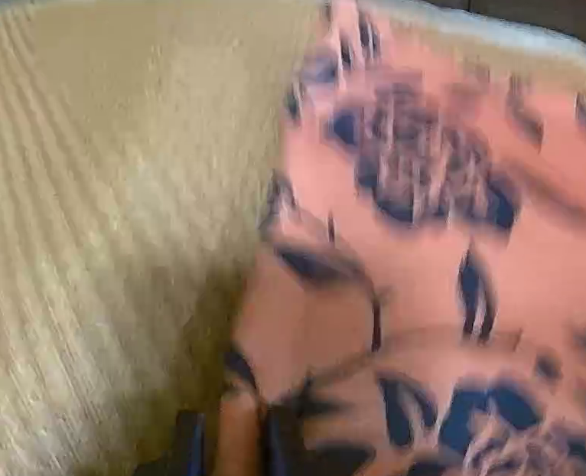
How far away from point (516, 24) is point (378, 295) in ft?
1.229

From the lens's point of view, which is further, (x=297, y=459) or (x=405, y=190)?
(x=405, y=190)

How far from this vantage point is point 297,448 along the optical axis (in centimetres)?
9.6

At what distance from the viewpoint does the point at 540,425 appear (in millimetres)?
115

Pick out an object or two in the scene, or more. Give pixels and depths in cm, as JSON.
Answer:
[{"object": "orange floral garment", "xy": [522, 312], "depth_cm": 13.7}]

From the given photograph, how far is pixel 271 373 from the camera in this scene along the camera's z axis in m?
0.124

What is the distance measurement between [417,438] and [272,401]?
0.040 meters

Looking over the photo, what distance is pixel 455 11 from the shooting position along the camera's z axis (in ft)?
1.250

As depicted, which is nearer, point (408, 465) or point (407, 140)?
point (408, 465)

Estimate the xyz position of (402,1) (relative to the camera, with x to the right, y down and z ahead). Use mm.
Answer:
(104, -214, 382)

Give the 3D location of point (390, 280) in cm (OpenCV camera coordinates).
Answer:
(3.0, 1.2, 14.3)

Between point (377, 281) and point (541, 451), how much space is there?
0.072 metres

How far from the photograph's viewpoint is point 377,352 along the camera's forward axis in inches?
5.07

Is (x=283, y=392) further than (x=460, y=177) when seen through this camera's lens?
No

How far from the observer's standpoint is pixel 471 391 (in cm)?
12.2

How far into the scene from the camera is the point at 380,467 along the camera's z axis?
0.359ft

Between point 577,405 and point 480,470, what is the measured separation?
40 millimetres

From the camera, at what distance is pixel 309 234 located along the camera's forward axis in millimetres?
153
